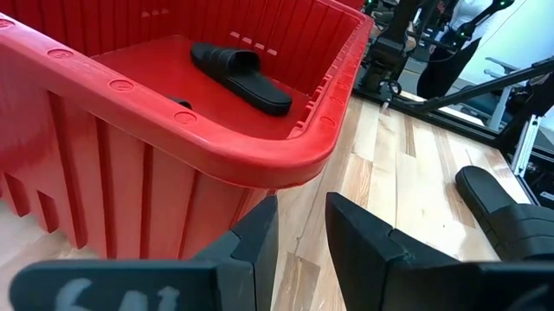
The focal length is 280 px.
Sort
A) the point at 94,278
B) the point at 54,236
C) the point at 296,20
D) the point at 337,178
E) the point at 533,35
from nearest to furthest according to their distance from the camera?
the point at 94,278
the point at 54,236
the point at 337,178
the point at 296,20
the point at 533,35

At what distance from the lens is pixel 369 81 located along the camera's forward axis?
748 mm

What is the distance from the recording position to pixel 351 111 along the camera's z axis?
2.254 ft

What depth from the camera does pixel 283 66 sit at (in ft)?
2.04

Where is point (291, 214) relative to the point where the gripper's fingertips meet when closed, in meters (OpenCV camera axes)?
(0.006, 0.056, 0.264)

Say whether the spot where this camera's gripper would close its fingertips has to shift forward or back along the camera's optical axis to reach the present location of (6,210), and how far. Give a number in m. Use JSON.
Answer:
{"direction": "forward", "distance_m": 0.169}

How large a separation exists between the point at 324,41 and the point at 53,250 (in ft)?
1.77

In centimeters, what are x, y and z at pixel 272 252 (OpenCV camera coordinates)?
(-0.2, 2.7, 8.1)

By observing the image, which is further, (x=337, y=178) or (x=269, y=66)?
(x=269, y=66)

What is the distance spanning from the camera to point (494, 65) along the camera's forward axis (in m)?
2.66

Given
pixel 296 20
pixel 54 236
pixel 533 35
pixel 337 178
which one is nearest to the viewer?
pixel 54 236

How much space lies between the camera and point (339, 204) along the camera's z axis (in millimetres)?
93

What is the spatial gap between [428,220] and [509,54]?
336.4cm

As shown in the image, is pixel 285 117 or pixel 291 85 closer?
pixel 285 117

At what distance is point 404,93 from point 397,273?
86.7 cm

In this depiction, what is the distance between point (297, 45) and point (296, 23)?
0.04 m

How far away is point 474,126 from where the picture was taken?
0.76 metres

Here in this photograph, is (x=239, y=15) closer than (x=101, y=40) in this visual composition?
No

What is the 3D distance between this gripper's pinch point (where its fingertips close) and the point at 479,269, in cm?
7.6

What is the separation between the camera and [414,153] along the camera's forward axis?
596 millimetres

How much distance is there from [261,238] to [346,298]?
37 mm

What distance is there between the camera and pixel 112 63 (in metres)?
0.49

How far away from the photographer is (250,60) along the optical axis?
1.898 feet

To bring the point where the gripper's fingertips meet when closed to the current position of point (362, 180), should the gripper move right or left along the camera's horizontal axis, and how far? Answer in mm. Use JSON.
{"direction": "right", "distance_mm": 130}

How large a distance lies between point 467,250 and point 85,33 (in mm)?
680

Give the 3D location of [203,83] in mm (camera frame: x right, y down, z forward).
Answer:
(-145, -145, 539)

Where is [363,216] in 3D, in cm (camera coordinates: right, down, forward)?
(2.5, 1.7, 8.3)
